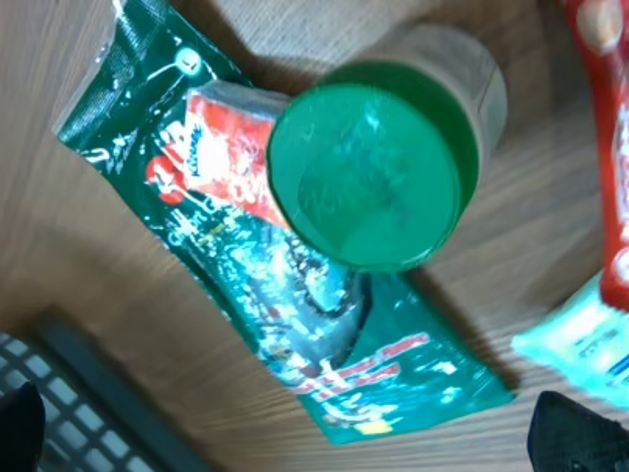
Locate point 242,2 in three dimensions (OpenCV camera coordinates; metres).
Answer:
(-0.035, -0.113, 0.240)

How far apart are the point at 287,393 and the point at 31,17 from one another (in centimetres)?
31.6

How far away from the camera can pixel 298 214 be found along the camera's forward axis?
179 mm

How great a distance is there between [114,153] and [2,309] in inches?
14.91

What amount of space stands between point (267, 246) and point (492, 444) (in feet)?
0.612

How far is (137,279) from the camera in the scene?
15.98 inches

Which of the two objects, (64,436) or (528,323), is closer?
(528,323)

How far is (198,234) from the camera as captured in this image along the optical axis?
0.313m

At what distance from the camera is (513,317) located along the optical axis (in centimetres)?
26.4

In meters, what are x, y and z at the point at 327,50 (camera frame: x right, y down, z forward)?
(0.006, -0.086, 0.234)

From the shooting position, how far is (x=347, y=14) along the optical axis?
0.221 metres

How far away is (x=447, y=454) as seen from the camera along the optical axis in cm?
34.3

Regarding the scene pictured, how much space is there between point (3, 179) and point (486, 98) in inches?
16.21

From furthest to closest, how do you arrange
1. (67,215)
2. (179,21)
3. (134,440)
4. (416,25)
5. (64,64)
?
(134,440), (67,215), (64,64), (179,21), (416,25)

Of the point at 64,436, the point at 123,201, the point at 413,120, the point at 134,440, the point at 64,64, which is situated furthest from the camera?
the point at 134,440

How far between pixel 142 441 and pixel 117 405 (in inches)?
1.71

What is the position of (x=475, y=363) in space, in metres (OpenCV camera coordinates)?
(0.086, 0.069, 0.277)

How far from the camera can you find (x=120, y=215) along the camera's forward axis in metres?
0.371

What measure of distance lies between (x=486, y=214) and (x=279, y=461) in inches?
12.56

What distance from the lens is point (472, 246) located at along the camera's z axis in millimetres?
253

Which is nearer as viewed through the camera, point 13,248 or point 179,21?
point 179,21

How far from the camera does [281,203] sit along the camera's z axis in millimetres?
180
